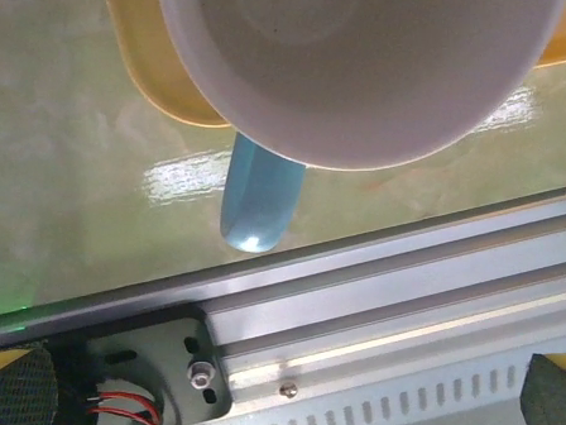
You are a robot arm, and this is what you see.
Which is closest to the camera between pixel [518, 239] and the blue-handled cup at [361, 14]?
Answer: the blue-handled cup at [361, 14]
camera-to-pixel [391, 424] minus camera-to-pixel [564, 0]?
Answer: roughly 20.5 cm
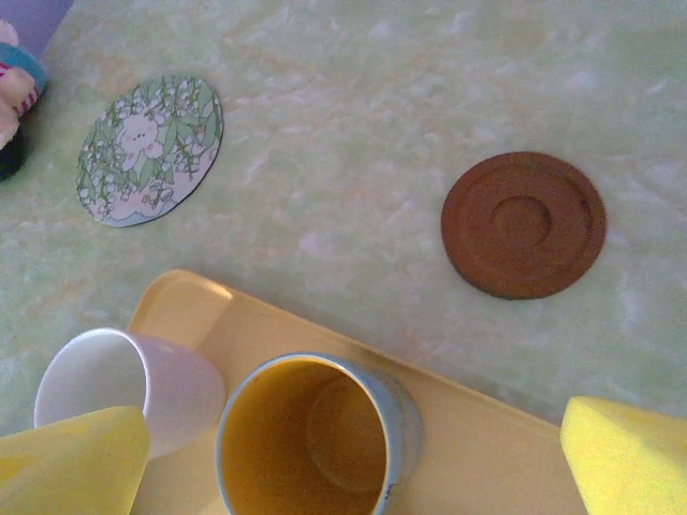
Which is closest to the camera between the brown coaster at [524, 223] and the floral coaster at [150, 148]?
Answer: the brown coaster
